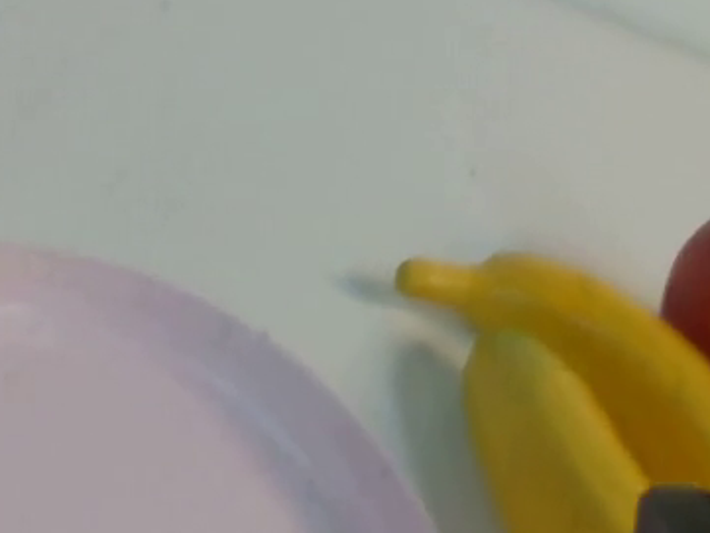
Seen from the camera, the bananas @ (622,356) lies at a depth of 39.0 centimeters.
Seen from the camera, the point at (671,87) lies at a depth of 69.1 centimeters.
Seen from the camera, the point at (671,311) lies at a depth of 44.5 centimeters.
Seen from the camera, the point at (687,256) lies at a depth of 44.5 centimeters.
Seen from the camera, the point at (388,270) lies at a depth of 42.0 centimeters.
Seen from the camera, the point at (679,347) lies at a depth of 39.5 centimeters.
